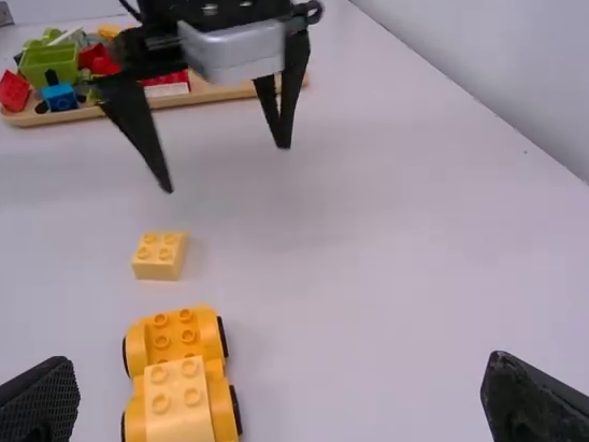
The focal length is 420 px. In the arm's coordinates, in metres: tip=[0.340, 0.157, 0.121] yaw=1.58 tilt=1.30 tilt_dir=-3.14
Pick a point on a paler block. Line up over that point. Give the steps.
Paler block: pixel (178, 391)
Where the gripper would land: below the picture
Error right in the picture ≈ -0.050 m
Error up in the picture ≈ 0.056 m
Picture right, in the arm's axes = (cos(yaw), sin(yaw)) = (cos(1.58), sin(1.58)) = (-0.009, 1.000)
Picture up, in the arm's axes = (-sin(yaw), cos(yaw)) = (-1.000, -0.009)
Move = error right × picture right + error up × picture up = -0.050 × (-0.009, 1.000) + 0.056 × (-1.000, -0.009) = (-0.056, -0.051) m
New position = tip + move = (0.340, 0.157) + (-0.056, -0.051) = (0.284, 0.106) m
Distance to move = √((-0.056)² + (-0.051)²) = 0.076 m
Lined up before moving (within 0.02 m)? 0.076 ≥ 0.02, so no
